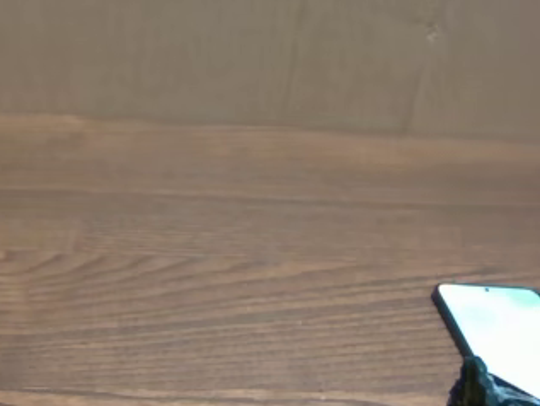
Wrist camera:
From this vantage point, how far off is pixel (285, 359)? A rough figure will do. 0.33 meters from the camera.
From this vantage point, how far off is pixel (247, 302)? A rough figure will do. 0.37 meters from the camera.
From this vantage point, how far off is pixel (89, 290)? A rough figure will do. 0.35 meters from the camera.
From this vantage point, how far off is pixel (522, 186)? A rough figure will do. 0.59 meters from the camera.
